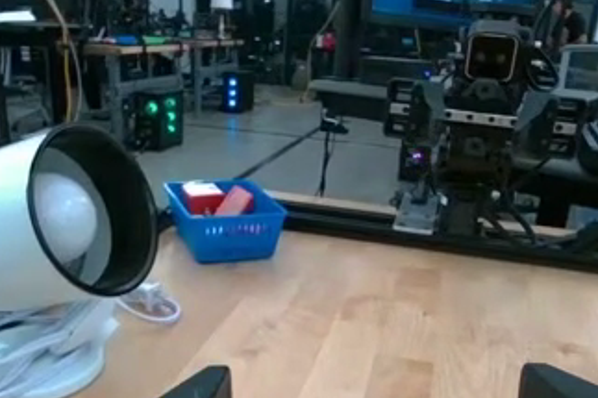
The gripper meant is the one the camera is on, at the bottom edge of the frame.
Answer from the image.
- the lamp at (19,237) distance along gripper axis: 8.7 in
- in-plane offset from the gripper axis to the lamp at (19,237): 6.9 in to the left and 1.4 in down
